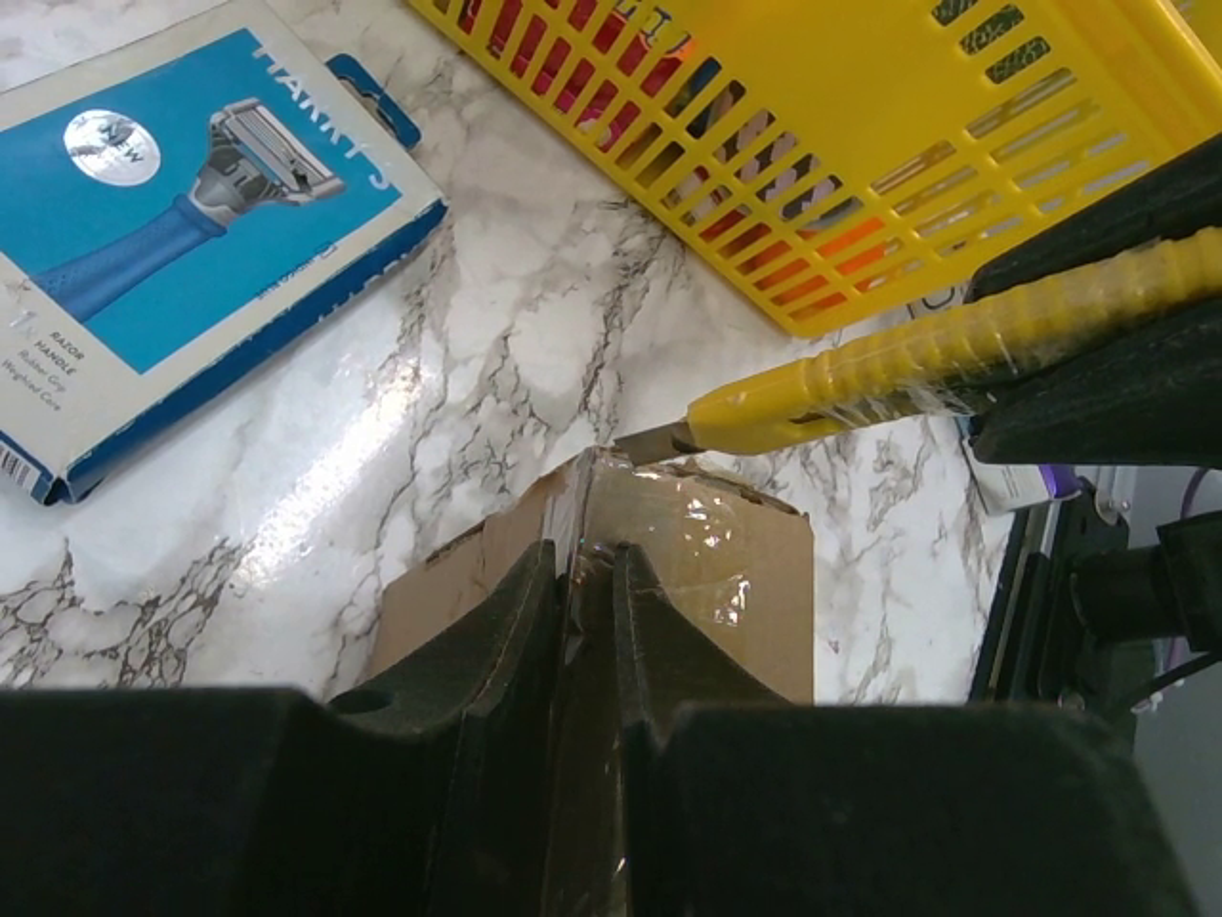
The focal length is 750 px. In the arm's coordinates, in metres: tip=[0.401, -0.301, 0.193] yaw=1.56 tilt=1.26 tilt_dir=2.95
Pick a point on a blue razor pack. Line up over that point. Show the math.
Blue razor pack: at (210, 190)
Where the gripper would land: (584, 561)
Gap right in the picture ≈ -0.089 m
Gap up in the picture ≈ 0.164 m
Picture right, in the arm's axes = (cos(yaw), sin(yaw)) = (cos(1.56), sin(1.56)) = (0.011, 1.000)
Picture up, in the arm's axes = (-sin(yaw), cos(yaw)) = (-1.000, 0.011)
Move = gap right × picture right + gap up × picture up = -0.089 × (0.011, 1.000) + 0.164 × (-1.000, 0.011) = (-0.165, -0.087) m
Goal = tip + move = (0.401, -0.301) + (-0.165, -0.087) = (0.236, -0.388) m
Distance to move = √((-0.165)² + (-0.087)²) = 0.187 m
Lined up already (within 0.02 m)? 0.187 ≥ 0.02, so no
